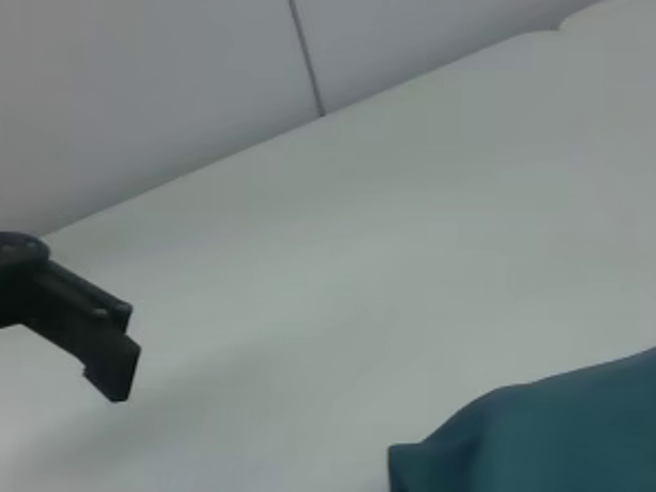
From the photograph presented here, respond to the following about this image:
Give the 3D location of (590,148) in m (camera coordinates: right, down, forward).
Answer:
(0.152, -0.056, 0.784)

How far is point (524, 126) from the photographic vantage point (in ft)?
2.750

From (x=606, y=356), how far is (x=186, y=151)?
1.375 feet

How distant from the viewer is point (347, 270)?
0.730 meters

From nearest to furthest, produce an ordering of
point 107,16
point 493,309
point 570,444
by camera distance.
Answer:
1. point 570,444
2. point 493,309
3. point 107,16

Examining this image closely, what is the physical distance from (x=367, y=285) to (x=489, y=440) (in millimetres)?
172

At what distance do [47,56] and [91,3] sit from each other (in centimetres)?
4.4

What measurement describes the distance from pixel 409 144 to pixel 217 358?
24.3 cm

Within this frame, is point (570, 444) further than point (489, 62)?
No

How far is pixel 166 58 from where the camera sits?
89.8 cm

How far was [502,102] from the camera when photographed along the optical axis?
88.3 cm

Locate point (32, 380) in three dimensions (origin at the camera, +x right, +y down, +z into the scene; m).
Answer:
(-0.158, 0.072, 0.709)

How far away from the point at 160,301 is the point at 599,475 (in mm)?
317

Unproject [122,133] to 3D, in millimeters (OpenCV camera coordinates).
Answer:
(-138, -76, 904)

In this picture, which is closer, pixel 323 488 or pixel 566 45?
pixel 323 488

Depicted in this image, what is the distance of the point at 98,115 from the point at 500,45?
0.294m

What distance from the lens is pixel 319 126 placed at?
0.928 meters

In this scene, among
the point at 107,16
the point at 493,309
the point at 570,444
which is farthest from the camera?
the point at 107,16

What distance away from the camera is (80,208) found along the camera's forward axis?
0.914m

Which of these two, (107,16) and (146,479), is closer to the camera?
(146,479)

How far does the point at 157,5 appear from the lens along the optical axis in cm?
88.2

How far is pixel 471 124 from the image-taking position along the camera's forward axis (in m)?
0.863

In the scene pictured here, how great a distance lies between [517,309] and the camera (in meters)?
0.645
